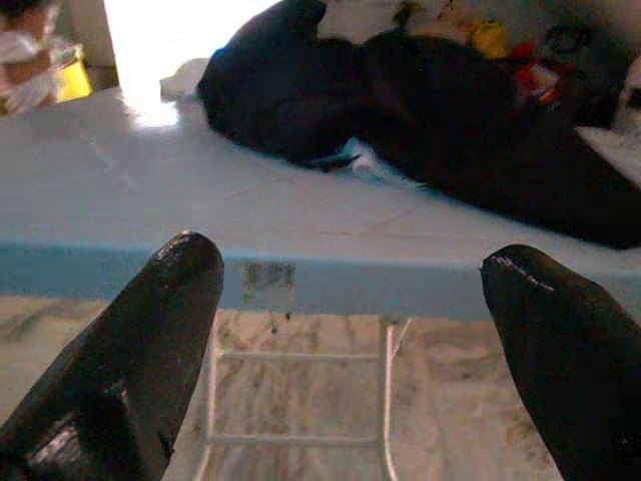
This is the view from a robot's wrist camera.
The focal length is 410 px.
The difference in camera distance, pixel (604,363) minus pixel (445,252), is -15.9 cm.
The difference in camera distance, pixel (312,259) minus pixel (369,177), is -10.0 cm.
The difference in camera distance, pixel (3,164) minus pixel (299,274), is 11.2 cm.
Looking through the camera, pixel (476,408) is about 102.8 cm away.
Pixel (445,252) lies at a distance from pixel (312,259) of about 7.3 cm.
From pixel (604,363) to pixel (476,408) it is 111.0 cm.
